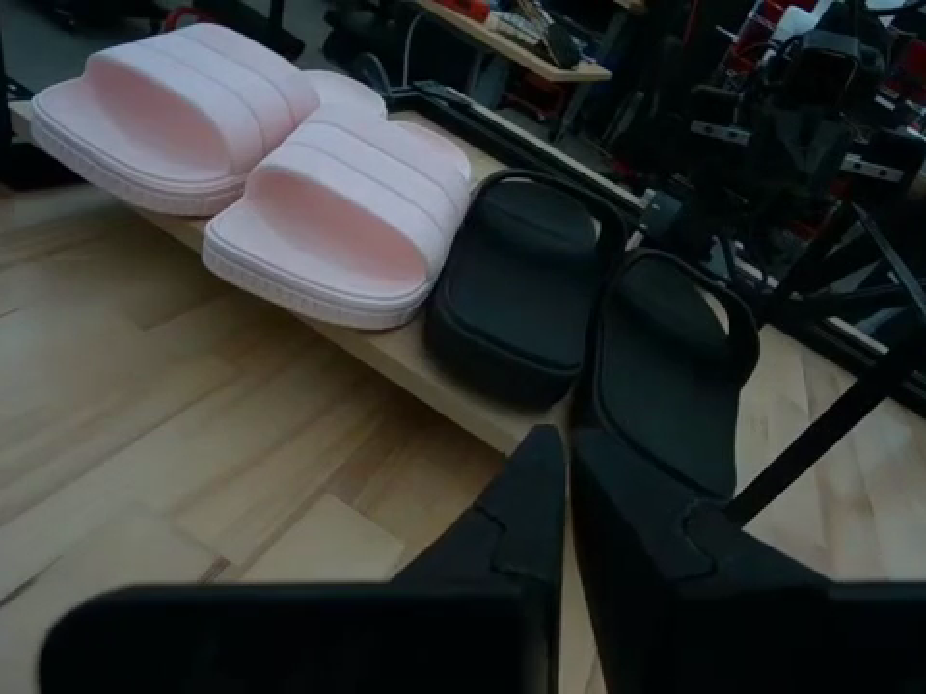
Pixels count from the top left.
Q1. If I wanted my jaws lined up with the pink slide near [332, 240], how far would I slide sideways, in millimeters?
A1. Roughly 93 millimeters to the left for the pink slide near [332, 240].

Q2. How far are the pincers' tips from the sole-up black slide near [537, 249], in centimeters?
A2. 28.2 centimeters in a straight line.

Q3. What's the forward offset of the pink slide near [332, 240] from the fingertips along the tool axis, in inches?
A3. I'd say 7.6 inches.

